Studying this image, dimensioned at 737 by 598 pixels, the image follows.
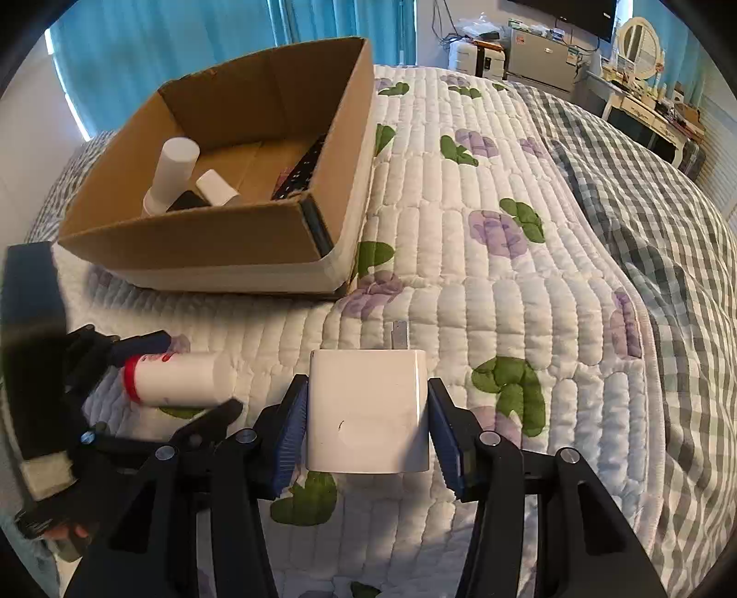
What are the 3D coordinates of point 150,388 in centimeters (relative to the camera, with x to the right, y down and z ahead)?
(-13.6, 4.9, 13.5)

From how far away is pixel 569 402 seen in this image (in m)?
0.105

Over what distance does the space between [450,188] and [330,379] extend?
0.164 metres

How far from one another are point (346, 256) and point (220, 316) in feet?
0.343

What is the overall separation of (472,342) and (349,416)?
7.0cm

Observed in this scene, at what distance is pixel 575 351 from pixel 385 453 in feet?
0.332

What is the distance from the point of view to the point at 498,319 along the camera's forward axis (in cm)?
13.0

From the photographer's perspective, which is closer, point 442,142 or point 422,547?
point 422,547

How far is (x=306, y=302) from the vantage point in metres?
0.185

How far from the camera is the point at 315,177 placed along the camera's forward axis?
0.305ft

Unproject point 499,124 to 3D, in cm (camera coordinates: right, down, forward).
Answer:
(14.4, -20.3, 24.0)

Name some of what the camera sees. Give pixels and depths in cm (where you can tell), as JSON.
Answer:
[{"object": "tall white tube", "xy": [173, 173], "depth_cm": 15.8}, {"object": "bed", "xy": [530, 322], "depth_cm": 12.3}, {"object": "cardboard box", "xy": [221, 249], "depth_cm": 12.0}, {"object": "checked blanket", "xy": [668, 221]}, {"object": "short white block", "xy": [217, 186], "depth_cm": 18.5}]

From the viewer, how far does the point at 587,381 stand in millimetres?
103

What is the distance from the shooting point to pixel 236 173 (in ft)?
0.768

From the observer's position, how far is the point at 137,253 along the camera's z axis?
4.86 inches

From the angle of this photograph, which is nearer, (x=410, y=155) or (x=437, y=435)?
(x=437, y=435)

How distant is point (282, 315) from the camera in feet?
0.601

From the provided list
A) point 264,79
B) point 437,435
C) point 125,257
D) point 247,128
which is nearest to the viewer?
point 437,435
